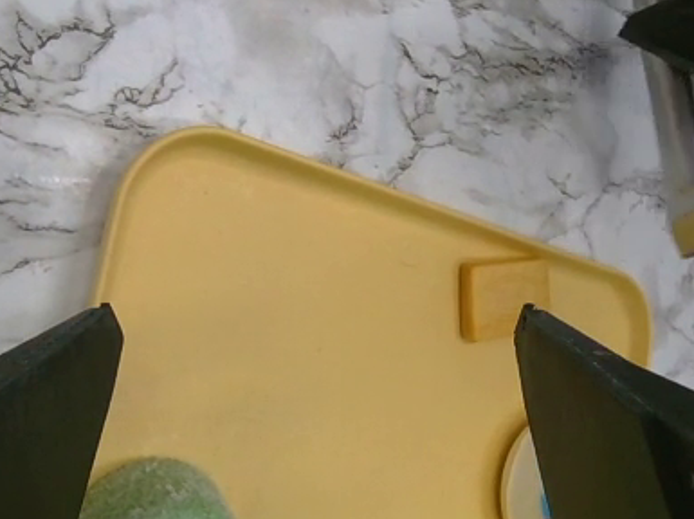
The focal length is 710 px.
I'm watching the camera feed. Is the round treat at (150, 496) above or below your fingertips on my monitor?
below
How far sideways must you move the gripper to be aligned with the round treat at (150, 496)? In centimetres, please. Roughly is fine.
5 centimetres to the left
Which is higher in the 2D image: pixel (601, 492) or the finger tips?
the finger tips
